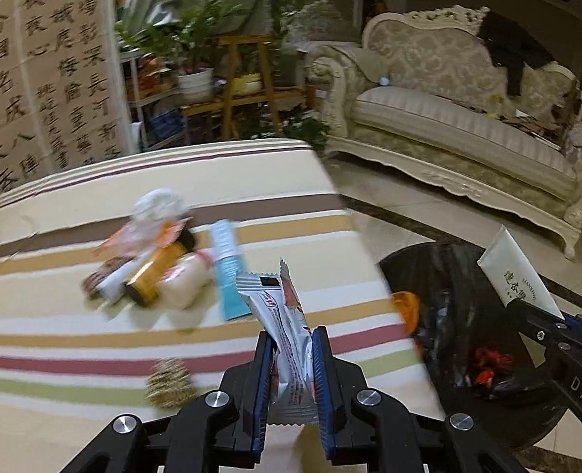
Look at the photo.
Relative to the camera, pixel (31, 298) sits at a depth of 19 centimeters.
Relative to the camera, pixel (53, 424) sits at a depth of 11 centimeters.
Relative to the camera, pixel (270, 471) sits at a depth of 11 centimeters.
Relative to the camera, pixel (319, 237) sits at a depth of 25 centimeters.
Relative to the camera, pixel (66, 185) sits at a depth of 34 centimeters.
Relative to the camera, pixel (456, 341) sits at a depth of 32 centimeters.
